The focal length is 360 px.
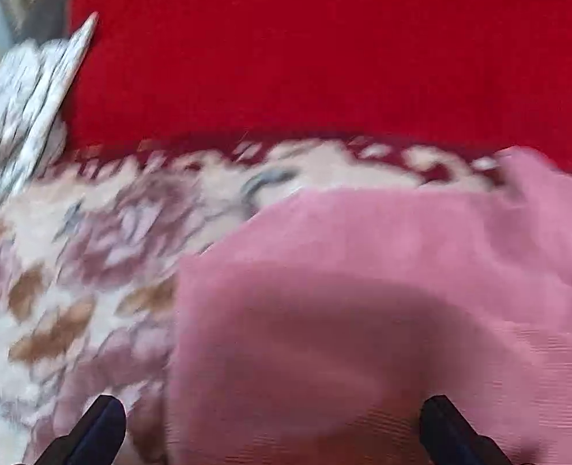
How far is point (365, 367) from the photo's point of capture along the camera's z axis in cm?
11.5

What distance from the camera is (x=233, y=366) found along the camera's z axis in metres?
0.119

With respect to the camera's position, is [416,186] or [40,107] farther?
[40,107]

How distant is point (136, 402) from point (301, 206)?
0.415 feet

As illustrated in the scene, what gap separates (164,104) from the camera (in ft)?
1.366

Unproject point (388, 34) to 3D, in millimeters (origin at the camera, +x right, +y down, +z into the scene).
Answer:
(112, -221, 334)

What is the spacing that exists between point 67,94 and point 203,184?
1.206 ft

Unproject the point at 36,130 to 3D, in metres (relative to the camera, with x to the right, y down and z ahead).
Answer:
(-0.356, -0.167, 0.410)

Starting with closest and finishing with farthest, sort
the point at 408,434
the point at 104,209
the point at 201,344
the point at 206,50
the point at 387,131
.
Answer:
the point at 408,434 → the point at 201,344 → the point at 104,209 → the point at 387,131 → the point at 206,50

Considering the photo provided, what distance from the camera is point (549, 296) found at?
15.6 centimetres

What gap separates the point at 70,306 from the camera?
0.686ft

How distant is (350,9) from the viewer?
1.123ft

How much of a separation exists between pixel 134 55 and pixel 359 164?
1.220ft

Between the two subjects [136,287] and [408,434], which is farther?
[136,287]

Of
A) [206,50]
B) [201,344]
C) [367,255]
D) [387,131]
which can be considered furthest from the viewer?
[206,50]

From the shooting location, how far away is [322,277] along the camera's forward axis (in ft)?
0.464

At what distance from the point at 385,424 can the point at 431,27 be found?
0.385m

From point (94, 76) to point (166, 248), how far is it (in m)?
0.394

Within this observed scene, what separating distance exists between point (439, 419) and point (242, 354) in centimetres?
7.2

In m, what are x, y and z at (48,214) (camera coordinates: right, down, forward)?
(-0.254, -0.030, 0.321)

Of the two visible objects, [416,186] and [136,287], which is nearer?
[136,287]

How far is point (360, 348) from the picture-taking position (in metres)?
0.120

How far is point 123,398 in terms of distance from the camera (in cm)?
14.9
